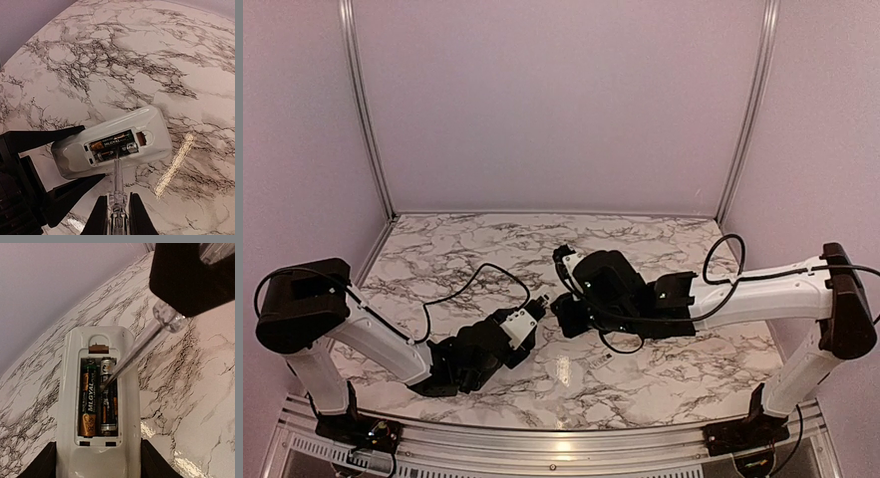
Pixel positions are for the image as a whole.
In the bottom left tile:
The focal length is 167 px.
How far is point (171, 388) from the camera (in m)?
0.186
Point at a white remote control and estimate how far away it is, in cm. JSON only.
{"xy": [98, 448], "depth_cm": 7.8}
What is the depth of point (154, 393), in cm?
19.4
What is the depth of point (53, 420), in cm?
25.1
